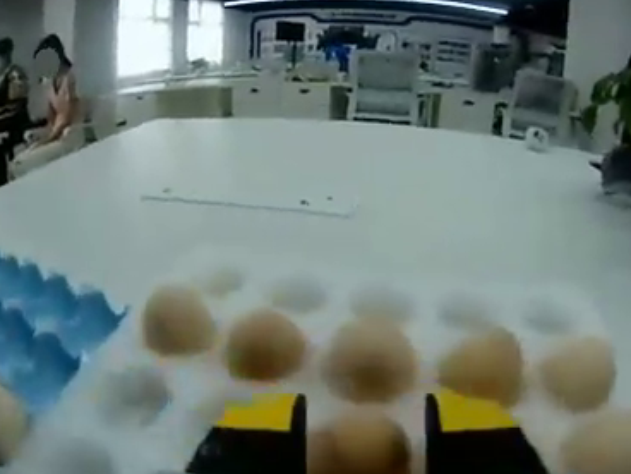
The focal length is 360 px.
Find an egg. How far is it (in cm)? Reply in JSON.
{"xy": [371, 368], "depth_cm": 14.9}
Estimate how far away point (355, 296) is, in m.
0.217
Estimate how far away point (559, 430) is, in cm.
12.2
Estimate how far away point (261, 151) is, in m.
0.637
